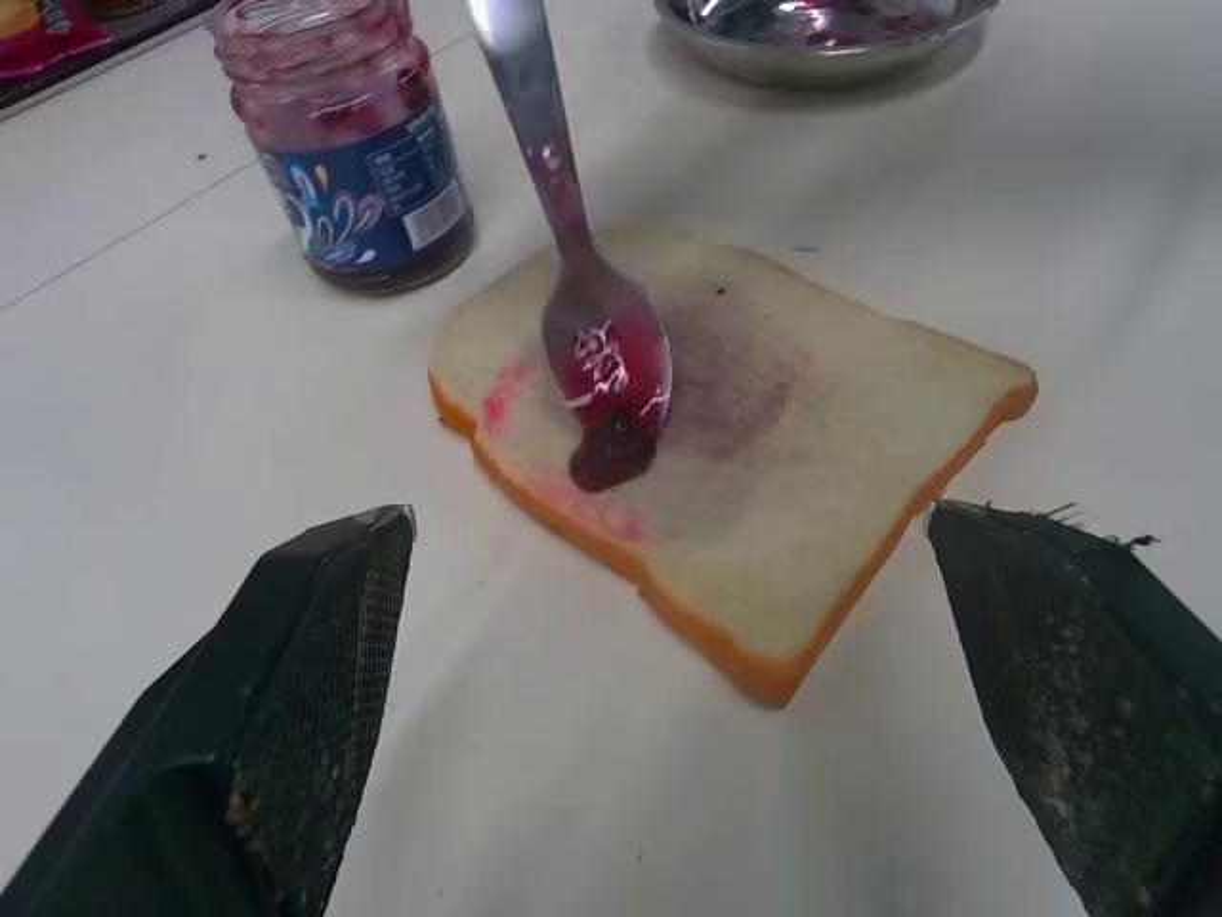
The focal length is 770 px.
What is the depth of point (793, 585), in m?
0.158
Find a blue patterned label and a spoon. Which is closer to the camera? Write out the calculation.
Blue patterned label: pixel (371, 205), depth ≈ 22.5 cm
Spoon: pixel (604, 333), depth ≈ 16.6 cm
Comparison: 16.6 < 22.5
Closer: spoon
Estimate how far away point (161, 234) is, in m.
0.296
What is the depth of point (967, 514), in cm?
9.1
